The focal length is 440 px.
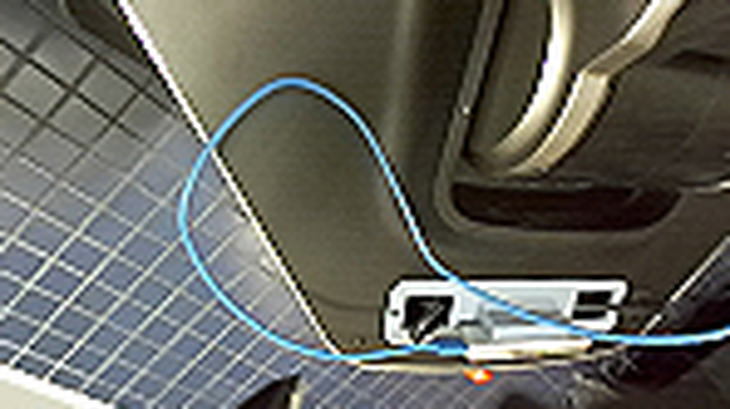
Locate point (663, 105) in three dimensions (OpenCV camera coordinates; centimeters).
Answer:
(14.4, -4.7, 21.4)

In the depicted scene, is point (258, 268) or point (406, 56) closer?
point (406, 56)

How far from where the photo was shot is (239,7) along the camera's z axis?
0.786 feet

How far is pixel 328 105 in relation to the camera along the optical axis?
0.878 ft

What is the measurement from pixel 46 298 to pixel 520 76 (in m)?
0.652

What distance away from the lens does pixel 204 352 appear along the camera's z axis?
69.3cm

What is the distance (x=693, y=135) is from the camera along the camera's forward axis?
22.8cm

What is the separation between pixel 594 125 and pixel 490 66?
0.066 m

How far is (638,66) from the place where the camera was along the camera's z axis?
19.7cm

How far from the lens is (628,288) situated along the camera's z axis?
38.3cm

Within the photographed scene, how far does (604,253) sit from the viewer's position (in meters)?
0.359

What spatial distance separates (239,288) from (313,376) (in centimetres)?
23.7

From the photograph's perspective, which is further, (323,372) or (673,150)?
(323,372)

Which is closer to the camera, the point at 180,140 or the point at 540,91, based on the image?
the point at 540,91

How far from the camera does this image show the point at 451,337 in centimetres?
34.0

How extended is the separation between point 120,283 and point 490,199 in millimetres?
527

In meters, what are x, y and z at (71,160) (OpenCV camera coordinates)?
(-0.350, -0.053, 0.526)

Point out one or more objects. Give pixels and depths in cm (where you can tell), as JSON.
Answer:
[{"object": "blue cable", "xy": [224, 125]}, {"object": "dark blue tiled floor", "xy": [66, 229], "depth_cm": 55.7}]
